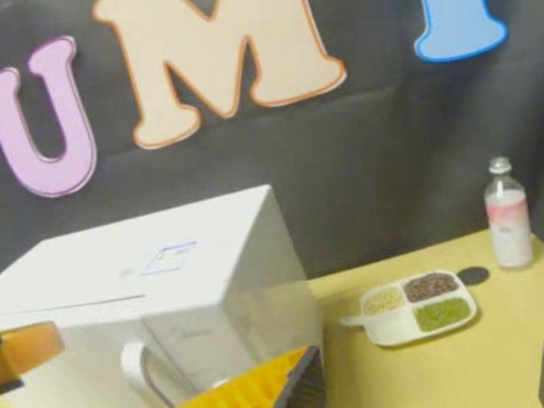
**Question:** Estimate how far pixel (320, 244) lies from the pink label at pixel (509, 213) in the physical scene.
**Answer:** Roughly 12.5 inches.

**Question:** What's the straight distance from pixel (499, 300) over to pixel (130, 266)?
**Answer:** Roughly 17.5 inches.

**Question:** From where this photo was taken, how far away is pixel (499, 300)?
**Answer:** Roughly 19.6 inches.

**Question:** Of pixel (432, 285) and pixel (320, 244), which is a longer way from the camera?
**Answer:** Pixel (320, 244).

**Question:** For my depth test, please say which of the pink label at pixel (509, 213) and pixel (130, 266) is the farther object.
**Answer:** The pink label at pixel (509, 213).

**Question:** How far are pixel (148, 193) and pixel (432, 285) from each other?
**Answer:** Roughly 19.0 inches.

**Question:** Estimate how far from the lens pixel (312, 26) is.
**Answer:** Roughly 23.4 inches.

